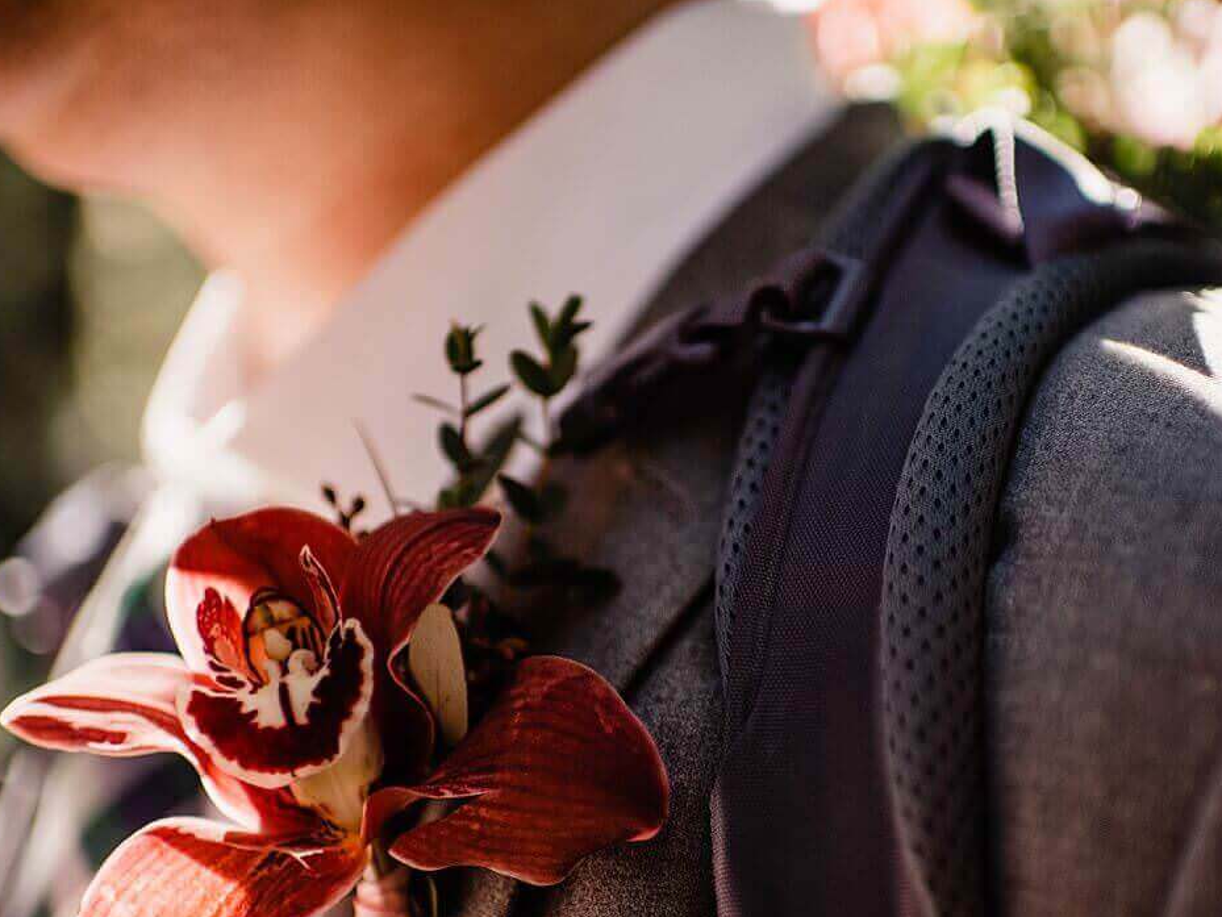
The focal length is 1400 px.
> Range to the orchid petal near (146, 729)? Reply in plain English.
The depth of the orchid petal near (146, 729) is 0.194 meters.
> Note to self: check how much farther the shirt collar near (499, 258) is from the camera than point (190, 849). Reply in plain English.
Taking point (190, 849) as the reference, the shirt collar near (499, 258) is farther away by 0.087 meters.
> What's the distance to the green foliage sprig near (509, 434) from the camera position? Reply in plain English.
Seen from the camera, the green foliage sprig near (509, 434) lies at a depth of 0.227 meters.
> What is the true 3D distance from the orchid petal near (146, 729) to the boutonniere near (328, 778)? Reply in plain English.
The boutonniere near (328, 778) lies at a distance from the orchid petal near (146, 729) of about 0.026 meters.
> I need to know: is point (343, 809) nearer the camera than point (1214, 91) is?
yes
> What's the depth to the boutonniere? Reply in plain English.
The camera is separated from the boutonniere by 0.193 meters.
